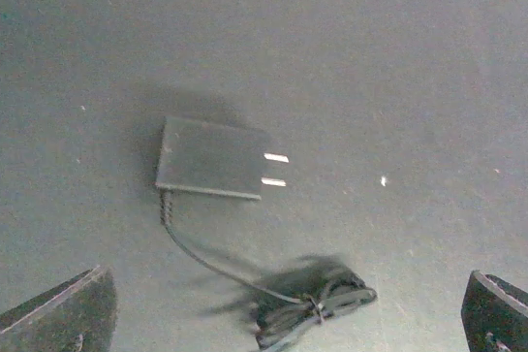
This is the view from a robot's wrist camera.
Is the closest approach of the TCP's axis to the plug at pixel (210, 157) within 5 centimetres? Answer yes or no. yes
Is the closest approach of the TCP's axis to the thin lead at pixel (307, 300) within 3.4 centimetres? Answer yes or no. no
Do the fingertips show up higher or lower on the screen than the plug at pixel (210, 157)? lower
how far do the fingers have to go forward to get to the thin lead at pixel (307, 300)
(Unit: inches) 3.0 inches
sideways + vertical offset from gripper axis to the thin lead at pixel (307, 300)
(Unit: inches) right by 0.3 inches, then down by 3.1 inches
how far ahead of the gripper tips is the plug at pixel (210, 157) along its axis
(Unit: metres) 0.084 metres
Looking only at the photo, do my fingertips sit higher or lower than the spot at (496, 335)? higher
